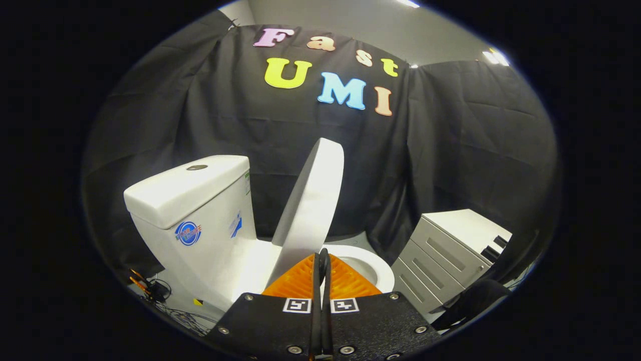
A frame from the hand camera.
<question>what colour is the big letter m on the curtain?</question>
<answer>light blue</answer>
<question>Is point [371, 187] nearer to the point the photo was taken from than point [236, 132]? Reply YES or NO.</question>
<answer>NO</answer>
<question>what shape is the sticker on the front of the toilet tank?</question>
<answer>the sticker on the front of the tank is round.</answer>
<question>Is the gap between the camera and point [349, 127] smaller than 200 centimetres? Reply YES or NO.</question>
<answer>YES</answer>
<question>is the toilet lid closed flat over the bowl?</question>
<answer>no, it's raised up</answer>
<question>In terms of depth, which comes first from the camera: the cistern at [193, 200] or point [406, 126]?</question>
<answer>The cistern at [193, 200], it seems.</answer>
